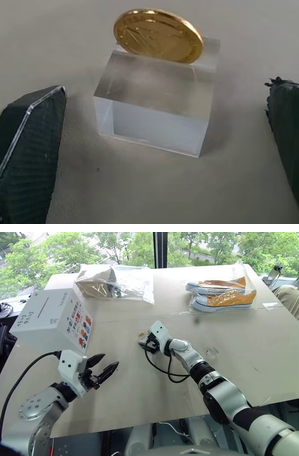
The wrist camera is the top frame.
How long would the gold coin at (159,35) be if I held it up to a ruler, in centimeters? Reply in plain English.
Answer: I'd guess 2.6 centimetres.
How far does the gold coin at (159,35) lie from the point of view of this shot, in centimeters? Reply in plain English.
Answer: It's 10.1 centimetres away.
